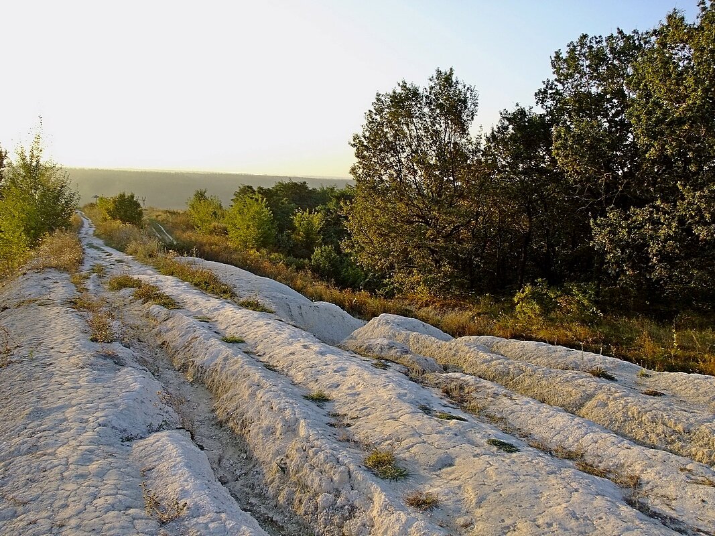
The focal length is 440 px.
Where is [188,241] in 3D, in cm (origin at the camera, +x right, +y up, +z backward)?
(-1483, 232, -3894)

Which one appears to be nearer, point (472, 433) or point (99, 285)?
point (472, 433)

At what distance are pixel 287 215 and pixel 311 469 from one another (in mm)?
51724

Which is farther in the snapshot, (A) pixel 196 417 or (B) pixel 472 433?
(A) pixel 196 417

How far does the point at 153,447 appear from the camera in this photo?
22.1 feet

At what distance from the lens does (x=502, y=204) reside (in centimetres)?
2170

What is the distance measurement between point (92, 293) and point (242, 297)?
563 centimetres

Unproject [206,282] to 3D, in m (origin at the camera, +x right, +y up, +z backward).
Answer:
(-6.19, -0.59, -18.20)

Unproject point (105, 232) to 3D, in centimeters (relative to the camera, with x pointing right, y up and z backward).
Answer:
(-2330, 331, -4100)

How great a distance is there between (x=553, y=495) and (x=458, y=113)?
63.9 feet

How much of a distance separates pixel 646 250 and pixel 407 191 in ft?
36.2

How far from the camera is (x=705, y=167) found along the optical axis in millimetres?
14562

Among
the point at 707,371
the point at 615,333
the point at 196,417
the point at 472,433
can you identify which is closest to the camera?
the point at 472,433

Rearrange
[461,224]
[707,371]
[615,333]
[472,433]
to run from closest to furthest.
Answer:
[472,433]
[707,371]
[615,333]
[461,224]

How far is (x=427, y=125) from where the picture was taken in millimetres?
22375

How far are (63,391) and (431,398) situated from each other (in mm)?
6898

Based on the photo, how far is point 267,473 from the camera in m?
6.60

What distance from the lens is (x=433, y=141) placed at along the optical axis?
73.7ft

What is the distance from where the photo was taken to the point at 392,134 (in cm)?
2303

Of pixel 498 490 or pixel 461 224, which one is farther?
pixel 461 224

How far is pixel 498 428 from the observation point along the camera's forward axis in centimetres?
755

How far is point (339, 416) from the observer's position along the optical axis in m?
7.81

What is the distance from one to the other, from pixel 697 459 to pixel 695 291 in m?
13.6
